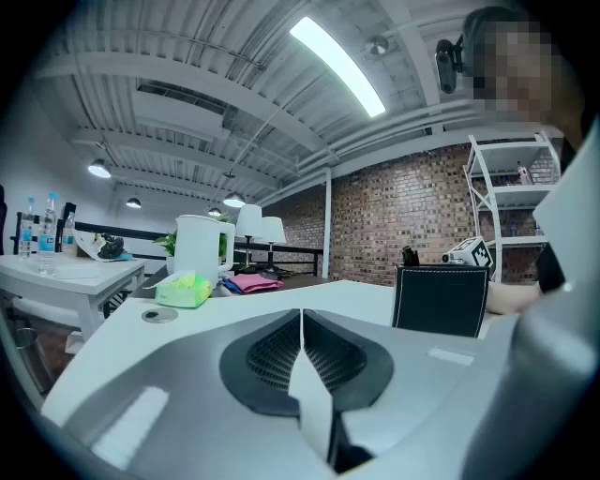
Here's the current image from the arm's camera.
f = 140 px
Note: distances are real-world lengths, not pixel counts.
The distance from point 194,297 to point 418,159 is 244 cm.
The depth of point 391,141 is 164 cm.
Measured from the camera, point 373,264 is 175 cm away.
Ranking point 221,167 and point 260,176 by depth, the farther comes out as point 260,176.
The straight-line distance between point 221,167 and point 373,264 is 338 cm.
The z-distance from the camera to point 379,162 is 182 cm.
